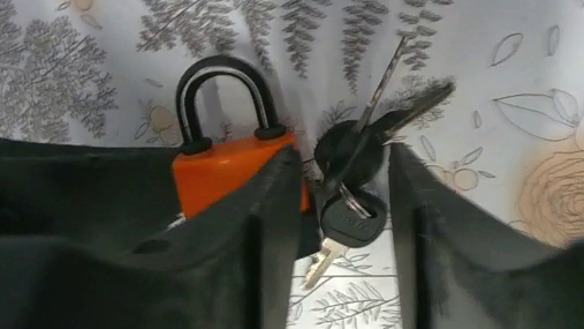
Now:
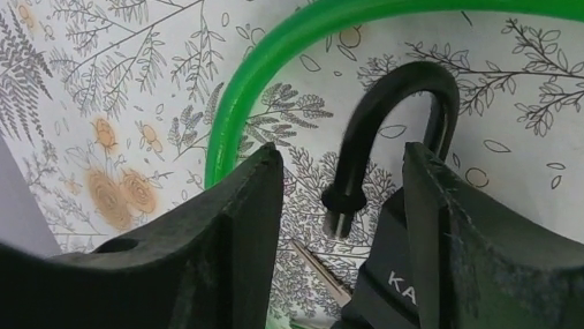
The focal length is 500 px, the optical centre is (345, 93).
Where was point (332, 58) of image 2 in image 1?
out of view
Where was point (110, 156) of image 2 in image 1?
out of view
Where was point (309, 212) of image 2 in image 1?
out of view
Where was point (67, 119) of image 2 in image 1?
out of view
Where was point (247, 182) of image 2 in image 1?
on the gripper
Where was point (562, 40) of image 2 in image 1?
out of view
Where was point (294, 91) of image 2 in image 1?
out of view
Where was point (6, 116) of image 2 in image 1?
out of view
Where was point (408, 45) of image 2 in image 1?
out of view
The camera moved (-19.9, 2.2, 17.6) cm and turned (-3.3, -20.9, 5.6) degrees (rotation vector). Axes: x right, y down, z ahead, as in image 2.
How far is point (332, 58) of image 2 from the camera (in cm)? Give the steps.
Match in image 1: out of view, so can't triangulate
Depth ≈ 17.6 cm
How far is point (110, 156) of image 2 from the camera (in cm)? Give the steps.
Match in image 1: out of view, so can't triangulate
Depth ≈ 29.4 cm
